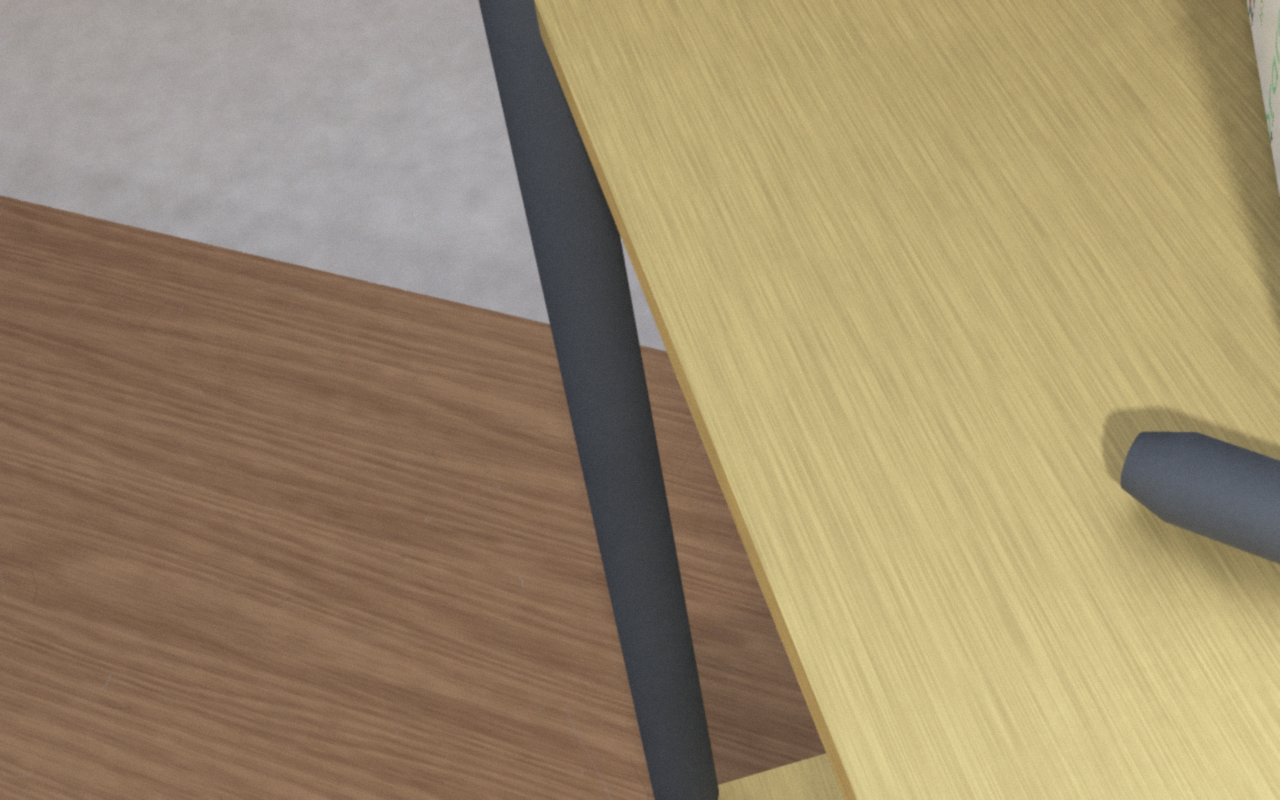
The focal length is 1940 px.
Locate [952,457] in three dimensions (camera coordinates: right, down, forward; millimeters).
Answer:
(46, 8, 285)

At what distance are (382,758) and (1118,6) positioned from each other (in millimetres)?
730

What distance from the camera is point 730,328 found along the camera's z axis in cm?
31.1

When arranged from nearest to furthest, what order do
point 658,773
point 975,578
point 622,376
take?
point 975,578, point 622,376, point 658,773

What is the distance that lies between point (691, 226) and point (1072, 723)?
117 millimetres

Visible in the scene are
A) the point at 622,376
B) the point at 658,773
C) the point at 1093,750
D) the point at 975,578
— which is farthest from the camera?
the point at 658,773

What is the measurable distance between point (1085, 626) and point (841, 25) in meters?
0.148

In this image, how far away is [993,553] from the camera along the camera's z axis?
0.889 feet

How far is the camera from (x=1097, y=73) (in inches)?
13.60

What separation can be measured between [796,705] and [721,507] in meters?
0.145

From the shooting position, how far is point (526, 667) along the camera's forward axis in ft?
3.394

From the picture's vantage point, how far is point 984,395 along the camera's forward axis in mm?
293

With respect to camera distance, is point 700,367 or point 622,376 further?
point 622,376

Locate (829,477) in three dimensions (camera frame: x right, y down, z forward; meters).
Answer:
(0.028, 0.011, 0.285)

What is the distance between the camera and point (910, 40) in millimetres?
360

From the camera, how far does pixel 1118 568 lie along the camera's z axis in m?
0.266

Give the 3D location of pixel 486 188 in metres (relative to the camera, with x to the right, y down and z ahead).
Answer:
(-0.197, -0.272, 2.491)

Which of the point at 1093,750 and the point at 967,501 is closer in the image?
the point at 1093,750

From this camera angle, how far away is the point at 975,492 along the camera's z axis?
0.916 ft

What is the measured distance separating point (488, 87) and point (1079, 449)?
7.946ft

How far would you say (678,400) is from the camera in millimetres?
1163

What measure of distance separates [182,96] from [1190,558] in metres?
2.607

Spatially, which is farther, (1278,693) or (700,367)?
(700,367)
